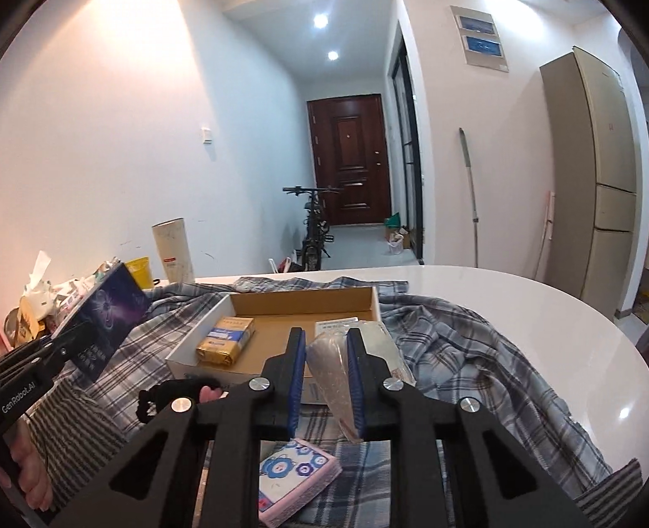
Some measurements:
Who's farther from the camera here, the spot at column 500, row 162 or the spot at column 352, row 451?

The spot at column 500, row 162

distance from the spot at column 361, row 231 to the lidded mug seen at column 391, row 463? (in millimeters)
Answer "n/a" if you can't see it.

n/a

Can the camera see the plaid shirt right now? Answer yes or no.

Yes

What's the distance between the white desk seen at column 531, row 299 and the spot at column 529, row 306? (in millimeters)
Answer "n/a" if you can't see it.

28 millimeters

